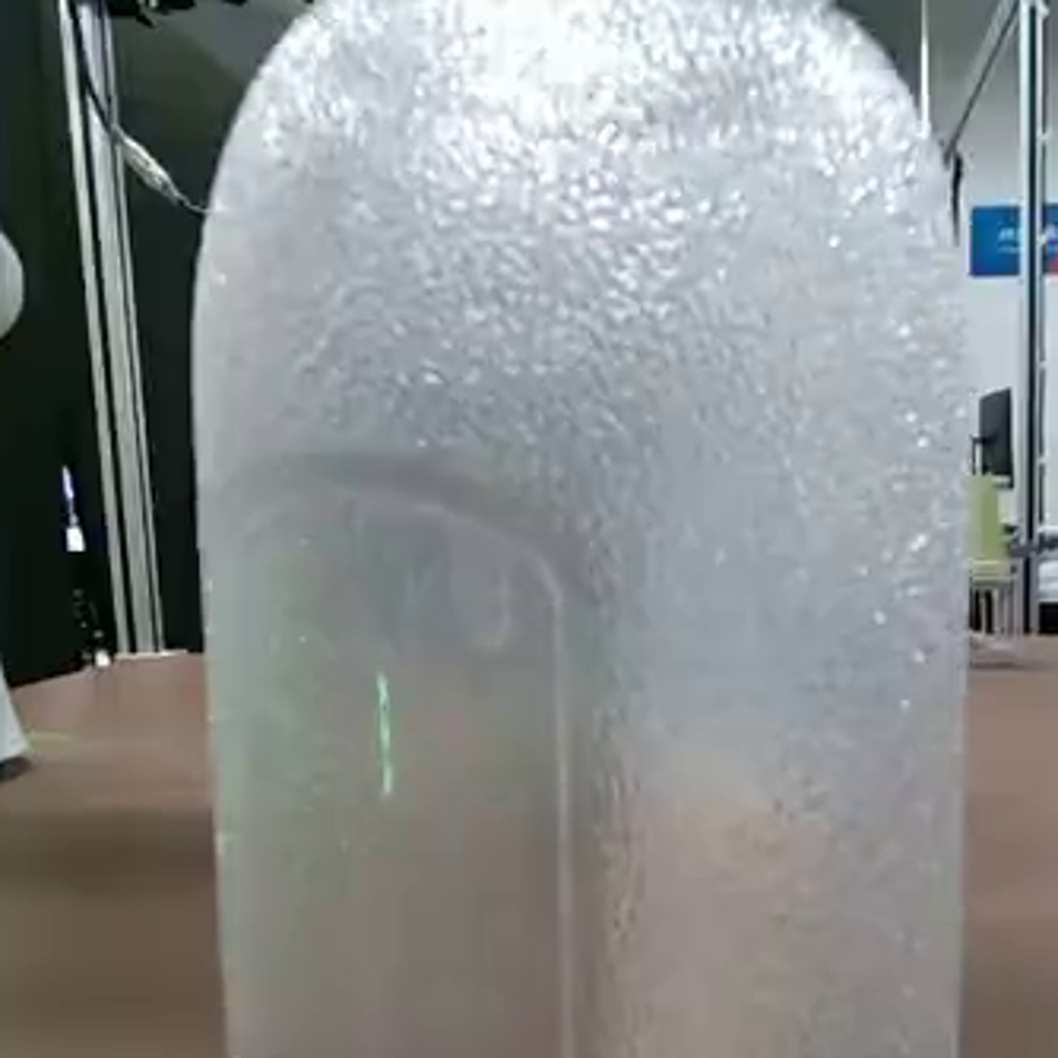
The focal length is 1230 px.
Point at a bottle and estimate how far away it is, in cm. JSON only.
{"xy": [581, 400], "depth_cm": 10.9}
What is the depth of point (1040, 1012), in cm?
40.6
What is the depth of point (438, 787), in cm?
11.5
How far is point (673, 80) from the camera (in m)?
0.110
